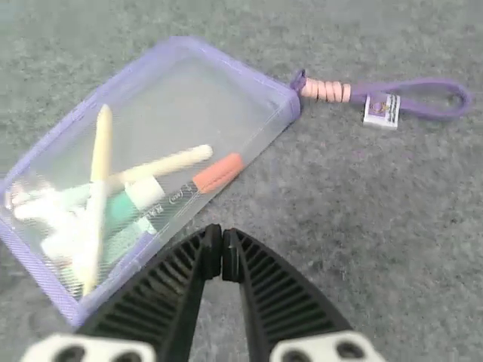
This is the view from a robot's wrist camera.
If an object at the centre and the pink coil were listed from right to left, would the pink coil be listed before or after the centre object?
Before

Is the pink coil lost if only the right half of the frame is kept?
No

